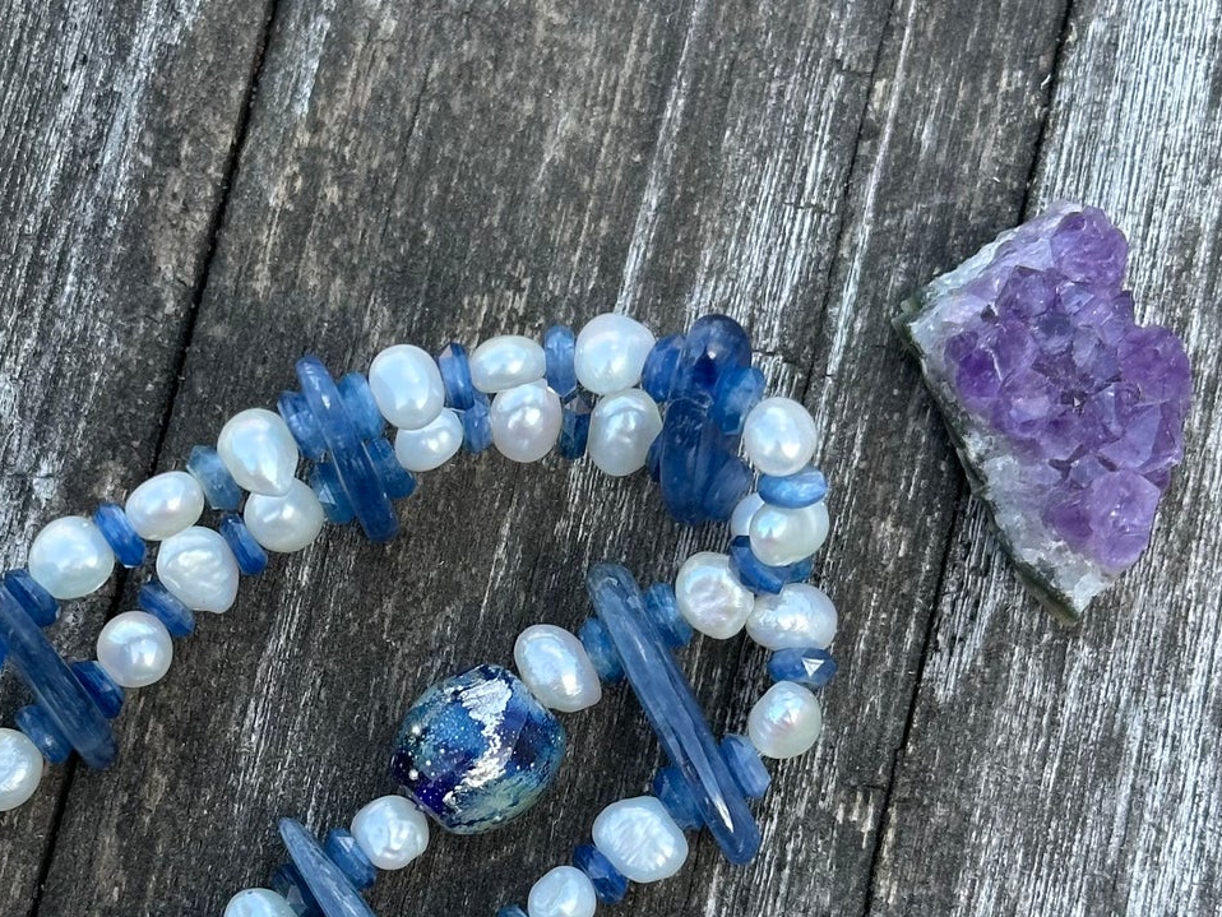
What is the distance between the camera and the beaded bracelet at (320,876)?
A. 49mm
B. 345mm
C. 180mm
D. 94mm
=> C
I want to know how far the amethyst crystal cluster is from the camera.
A. 361mm
B. 189mm
=> B
how far apart the amethyst crystal cluster at (1056,396) and the beaded bracelet at (320,876)
A. 24mm
B. 65mm
C. 39mm
D. 108mm
=> B
Tell me the distance between the camera and pixel (1007,827).
A. 343mm
B. 193mm
=> B
At what distance from the camera does pixel (258,691) appear?
A. 423mm
B. 193mm
=> B
What's the range from the camera to pixel (728,171)?
A. 92mm
B. 198mm
C. 42mm
D. 20mm
=> B
Work out how far pixel (579,777) is from the camera's viewpoint.
A. 391mm
B. 193mm
=> B
